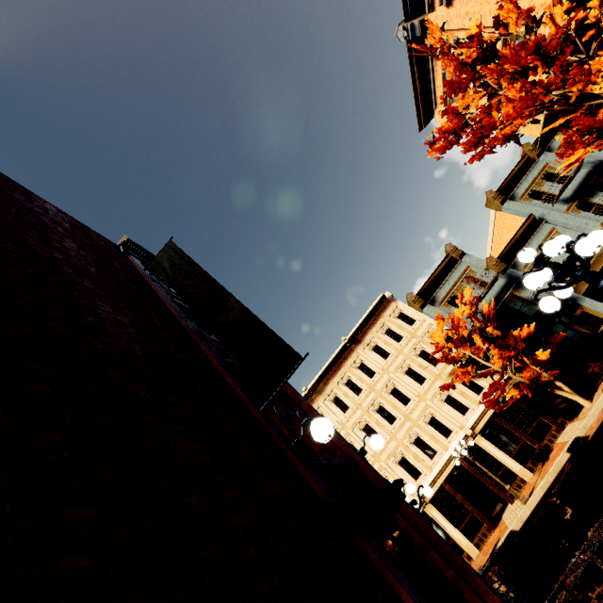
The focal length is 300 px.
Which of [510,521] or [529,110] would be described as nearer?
[529,110]

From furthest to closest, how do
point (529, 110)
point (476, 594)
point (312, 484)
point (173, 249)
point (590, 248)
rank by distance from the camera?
point (529, 110) → point (173, 249) → point (476, 594) → point (590, 248) → point (312, 484)

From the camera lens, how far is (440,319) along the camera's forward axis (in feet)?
61.6

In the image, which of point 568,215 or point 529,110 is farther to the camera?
point 568,215

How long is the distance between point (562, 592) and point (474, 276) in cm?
1878

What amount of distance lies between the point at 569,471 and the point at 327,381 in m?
14.6

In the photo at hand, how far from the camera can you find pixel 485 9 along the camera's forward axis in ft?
42.6

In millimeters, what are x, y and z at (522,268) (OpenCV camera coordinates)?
(15057, -2279, 20547)

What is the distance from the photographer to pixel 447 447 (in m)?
18.5

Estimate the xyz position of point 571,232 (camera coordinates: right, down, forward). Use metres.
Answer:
(18.26, -4.68, 20.39)

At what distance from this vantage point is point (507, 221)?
24.2 m

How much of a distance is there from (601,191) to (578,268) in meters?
24.5

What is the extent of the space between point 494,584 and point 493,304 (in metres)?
13.3

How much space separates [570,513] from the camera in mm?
9297

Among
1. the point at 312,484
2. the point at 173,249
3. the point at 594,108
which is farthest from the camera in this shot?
the point at 594,108

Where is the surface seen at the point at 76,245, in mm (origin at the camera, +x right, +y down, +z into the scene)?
(-4064, -1014, 5453)

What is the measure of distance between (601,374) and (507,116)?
1565 cm

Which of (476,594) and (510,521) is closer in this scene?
(476,594)

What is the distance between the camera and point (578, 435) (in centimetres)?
1350

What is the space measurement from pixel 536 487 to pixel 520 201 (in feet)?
63.0

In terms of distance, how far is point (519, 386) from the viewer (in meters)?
16.0

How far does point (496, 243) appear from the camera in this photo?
89.6 feet

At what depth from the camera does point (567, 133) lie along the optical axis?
8.85m
